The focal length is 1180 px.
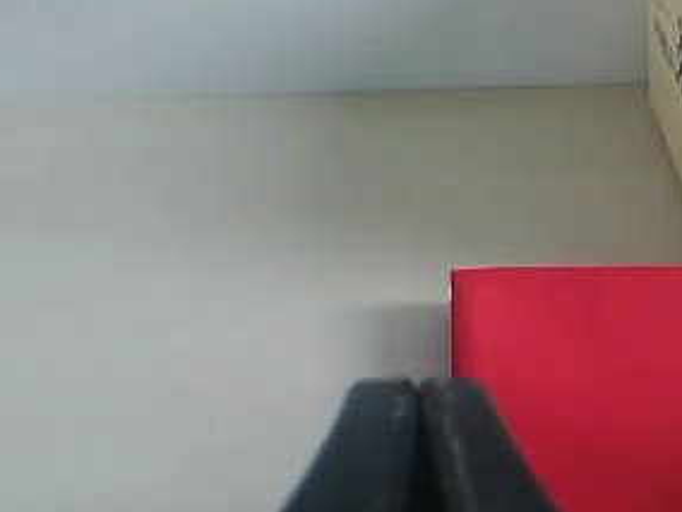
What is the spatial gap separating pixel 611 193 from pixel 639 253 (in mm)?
51

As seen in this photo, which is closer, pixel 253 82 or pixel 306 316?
pixel 306 316

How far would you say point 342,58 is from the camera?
632 millimetres

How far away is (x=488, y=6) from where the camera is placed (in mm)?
610

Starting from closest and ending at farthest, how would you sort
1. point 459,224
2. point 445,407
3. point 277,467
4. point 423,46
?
point 445,407 < point 277,467 < point 459,224 < point 423,46

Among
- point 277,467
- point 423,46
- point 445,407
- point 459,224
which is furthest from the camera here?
point 423,46

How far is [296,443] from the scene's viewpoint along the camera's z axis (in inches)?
15.72

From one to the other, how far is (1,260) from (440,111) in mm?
229

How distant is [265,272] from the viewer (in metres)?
0.491

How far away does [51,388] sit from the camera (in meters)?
0.438

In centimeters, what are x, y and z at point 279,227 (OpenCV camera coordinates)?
(-2.7, -1.3, 52.2)

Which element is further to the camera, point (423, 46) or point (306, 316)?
point (423, 46)

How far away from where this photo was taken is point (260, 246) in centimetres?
50.8

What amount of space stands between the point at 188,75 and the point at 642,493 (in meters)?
0.379

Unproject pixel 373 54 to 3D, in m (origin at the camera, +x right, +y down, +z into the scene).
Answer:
(0.017, -0.108, 0.629)

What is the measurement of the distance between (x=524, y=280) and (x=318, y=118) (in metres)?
0.219

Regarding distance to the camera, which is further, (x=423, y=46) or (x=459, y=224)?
(x=423, y=46)

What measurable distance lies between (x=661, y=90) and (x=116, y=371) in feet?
0.936

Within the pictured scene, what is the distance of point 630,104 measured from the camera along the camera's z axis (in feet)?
1.964

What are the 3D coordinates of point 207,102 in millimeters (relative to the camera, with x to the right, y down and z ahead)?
(-72, -83, 640)

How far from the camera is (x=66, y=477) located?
39.8cm

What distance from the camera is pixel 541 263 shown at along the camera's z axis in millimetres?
480

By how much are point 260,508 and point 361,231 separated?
0.542 ft
